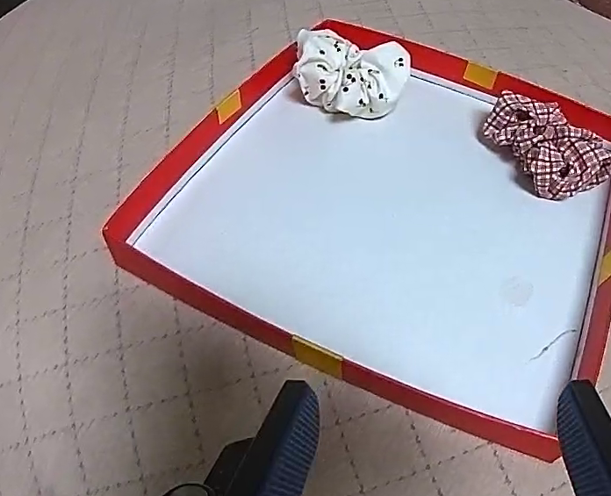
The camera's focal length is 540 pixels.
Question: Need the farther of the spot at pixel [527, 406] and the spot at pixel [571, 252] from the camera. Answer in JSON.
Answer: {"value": "spot at pixel [571, 252]"}

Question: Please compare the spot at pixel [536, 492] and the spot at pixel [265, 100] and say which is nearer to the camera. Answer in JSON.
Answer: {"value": "spot at pixel [536, 492]"}

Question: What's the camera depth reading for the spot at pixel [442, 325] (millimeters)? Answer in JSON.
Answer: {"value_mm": 275}

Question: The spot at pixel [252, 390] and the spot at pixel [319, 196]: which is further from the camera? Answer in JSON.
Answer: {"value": "spot at pixel [319, 196]"}

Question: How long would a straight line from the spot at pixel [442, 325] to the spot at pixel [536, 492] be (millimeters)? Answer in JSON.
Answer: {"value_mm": 100}

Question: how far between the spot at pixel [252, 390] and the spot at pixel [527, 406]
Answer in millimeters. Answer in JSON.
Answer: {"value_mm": 137}

